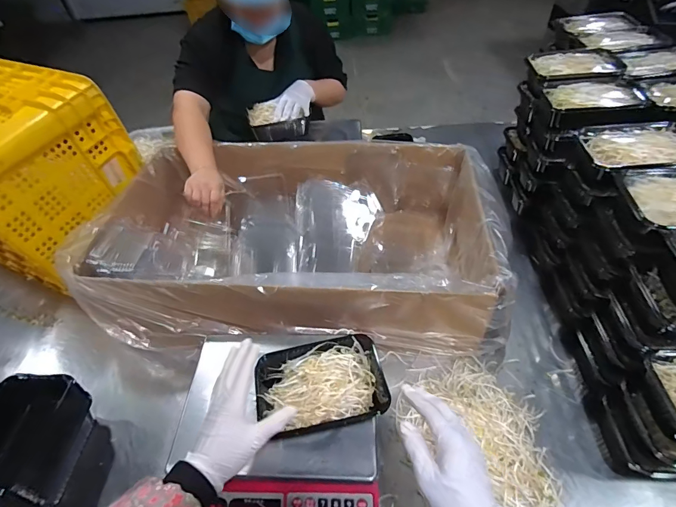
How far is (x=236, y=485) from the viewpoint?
0.523 meters

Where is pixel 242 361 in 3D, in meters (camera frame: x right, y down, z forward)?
(-0.124, 0.140, 0.492)

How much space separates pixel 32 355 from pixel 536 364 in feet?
3.315

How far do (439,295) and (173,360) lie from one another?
534 mm

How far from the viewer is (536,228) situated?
869 millimetres

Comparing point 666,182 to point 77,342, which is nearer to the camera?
point 666,182

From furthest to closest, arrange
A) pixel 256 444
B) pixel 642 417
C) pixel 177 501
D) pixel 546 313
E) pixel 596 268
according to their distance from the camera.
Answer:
1. pixel 546 313
2. pixel 596 268
3. pixel 642 417
4. pixel 256 444
5. pixel 177 501

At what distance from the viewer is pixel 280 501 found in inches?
20.59

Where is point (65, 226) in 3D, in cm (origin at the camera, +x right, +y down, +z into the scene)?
(-56.1, -5.5, 77.9)

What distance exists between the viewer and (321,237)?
0.839 meters

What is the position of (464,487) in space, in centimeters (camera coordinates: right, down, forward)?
(11.8, 21.7, 35.1)

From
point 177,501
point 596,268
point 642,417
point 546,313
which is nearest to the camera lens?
point 177,501

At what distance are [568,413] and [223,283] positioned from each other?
0.631 meters

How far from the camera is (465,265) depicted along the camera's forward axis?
0.774 metres

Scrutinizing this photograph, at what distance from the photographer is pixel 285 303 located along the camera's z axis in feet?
2.069

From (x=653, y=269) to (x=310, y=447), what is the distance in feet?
1.811

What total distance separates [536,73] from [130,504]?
1005mm

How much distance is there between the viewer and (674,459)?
50.4 cm

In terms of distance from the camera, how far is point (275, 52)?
1.048m

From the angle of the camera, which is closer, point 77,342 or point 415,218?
point 77,342

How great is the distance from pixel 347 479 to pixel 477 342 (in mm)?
325

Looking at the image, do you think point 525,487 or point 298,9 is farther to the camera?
point 298,9

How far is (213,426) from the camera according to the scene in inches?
17.32
